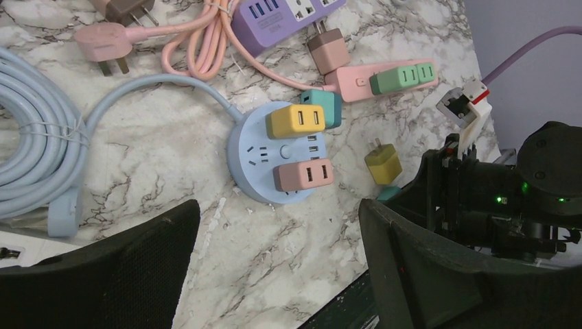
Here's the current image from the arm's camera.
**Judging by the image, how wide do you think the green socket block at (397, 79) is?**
27 mm

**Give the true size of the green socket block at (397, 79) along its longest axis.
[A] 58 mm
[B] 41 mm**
A

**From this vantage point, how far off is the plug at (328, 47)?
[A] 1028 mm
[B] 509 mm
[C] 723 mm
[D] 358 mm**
D

